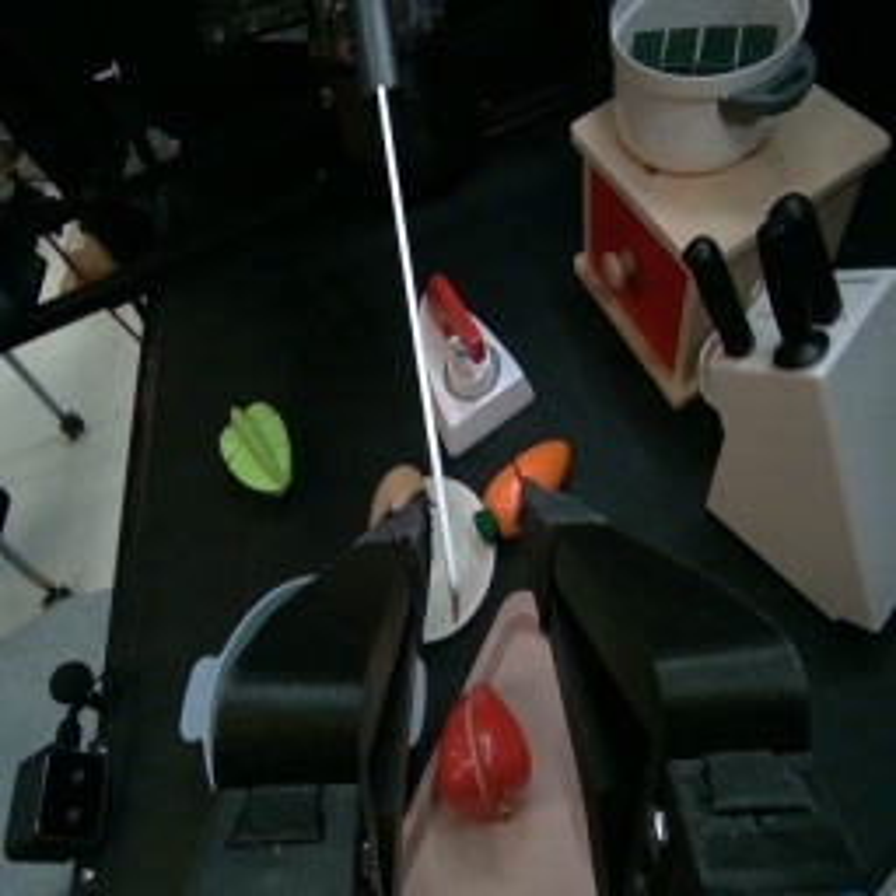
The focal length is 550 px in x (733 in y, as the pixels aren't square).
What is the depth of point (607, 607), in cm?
8.7
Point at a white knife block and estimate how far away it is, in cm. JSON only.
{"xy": [813, 404], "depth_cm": 26.5}
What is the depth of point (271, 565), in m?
0.433
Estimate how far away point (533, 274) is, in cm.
52.6
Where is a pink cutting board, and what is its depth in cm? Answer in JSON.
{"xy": [533, 824], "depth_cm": 31.5}
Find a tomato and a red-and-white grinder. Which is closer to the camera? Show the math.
Tomato: at (488, 747), depth ≈ 29.7 cm
Red-and-white grinder: at (488, 397), depth ≈ 43.5 cm
Depths: 29.7 < 43.5
Closer to the camera: tomato
